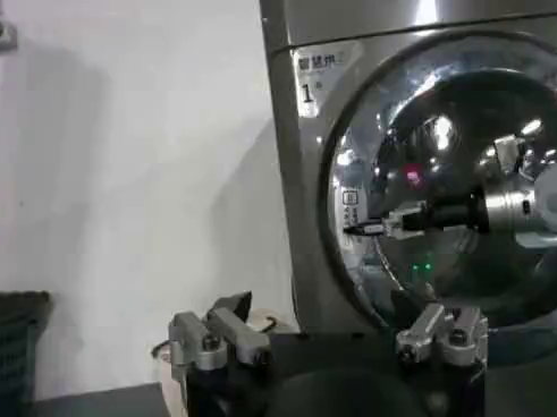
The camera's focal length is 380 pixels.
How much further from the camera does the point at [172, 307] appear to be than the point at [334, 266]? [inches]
23.7 in.

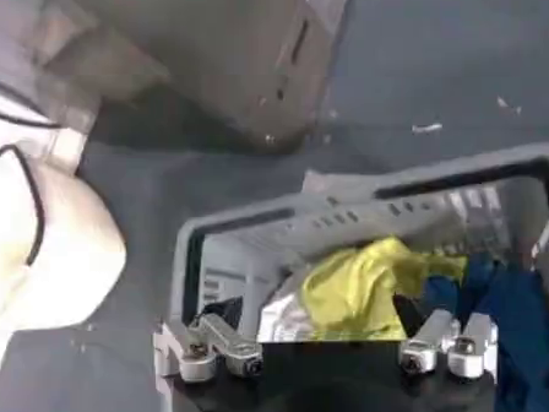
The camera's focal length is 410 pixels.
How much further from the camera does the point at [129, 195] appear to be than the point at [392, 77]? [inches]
9.9 in.

